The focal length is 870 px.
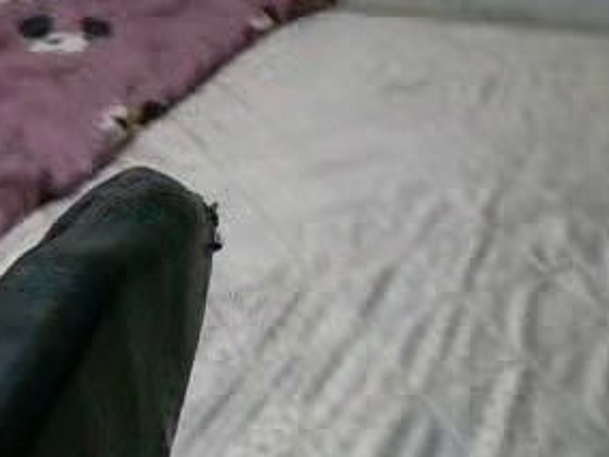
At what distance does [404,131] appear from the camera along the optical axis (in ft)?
3.393

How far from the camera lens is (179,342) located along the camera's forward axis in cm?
9.5

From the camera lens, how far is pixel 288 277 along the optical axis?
79.0cm

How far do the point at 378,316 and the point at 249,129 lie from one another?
40.7cm

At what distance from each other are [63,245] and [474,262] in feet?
2.394

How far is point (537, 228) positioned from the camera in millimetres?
832

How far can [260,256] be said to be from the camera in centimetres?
82.2

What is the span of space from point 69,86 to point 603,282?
2.413 feet

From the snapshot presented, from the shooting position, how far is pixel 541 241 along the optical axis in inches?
31.83

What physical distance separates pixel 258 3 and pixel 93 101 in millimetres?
392

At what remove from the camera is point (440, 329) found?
70.8 centimetres

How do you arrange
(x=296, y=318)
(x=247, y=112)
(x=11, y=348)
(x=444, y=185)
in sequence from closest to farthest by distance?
(x=11, y=348)
(x=296, y=318)
(x=444, y=185)
(x=247, y=112)

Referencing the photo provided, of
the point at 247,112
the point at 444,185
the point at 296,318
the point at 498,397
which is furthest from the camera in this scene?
the point at 247,112

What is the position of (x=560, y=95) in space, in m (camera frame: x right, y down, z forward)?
(0.334, -0.173, 1.106)

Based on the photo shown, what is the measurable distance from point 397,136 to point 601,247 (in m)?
0.315

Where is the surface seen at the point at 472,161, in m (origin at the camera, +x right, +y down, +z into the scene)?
(0.187, -0.073, 0.957)

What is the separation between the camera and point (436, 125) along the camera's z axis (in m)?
1.048

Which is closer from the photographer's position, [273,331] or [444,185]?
[273,331]

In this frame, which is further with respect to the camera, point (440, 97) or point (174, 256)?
point (440, 97)

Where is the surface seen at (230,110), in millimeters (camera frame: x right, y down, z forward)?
(-90, -148, 1123)

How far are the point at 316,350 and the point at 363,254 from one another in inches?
5.61

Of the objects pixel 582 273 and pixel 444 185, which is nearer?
pixel 582 273

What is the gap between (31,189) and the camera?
93.8 cm
